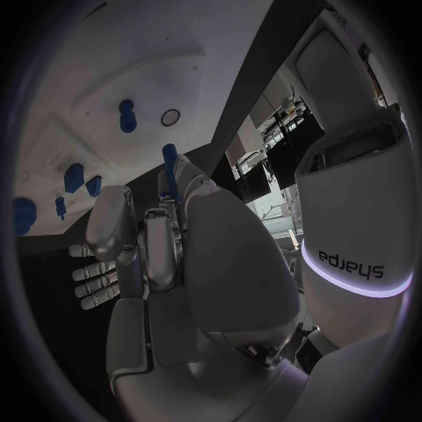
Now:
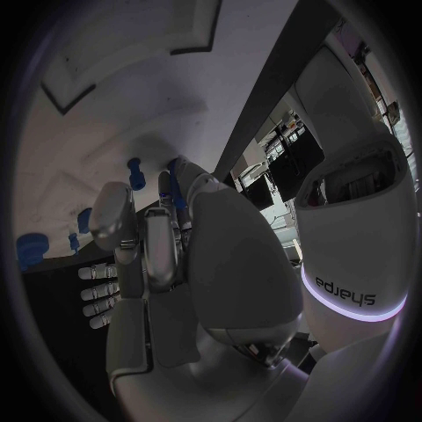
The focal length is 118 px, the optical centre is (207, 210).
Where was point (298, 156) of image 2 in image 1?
[297, 144]
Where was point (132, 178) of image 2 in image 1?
[122, 117]
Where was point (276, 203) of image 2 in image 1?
[273, 192]
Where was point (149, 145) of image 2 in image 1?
[143, 88]
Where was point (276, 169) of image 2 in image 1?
[274, 158]
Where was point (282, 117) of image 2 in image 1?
[282, 103]
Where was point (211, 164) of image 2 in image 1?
[207, 131]
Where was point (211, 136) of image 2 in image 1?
[209, 93]
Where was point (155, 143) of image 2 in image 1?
[150, 87]
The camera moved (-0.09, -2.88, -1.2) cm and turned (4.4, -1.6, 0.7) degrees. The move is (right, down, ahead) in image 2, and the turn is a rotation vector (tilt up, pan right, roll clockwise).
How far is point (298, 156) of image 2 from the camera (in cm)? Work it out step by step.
Match in image 1: (297, 144)
Lens distortion: too large to triangulate
Depth ≈ 75.6 cm
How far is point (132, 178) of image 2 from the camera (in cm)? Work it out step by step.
Match in image 1: (122, 117)
Lens distortion: too large to triangulate
Depth ≈ 8.5 cm
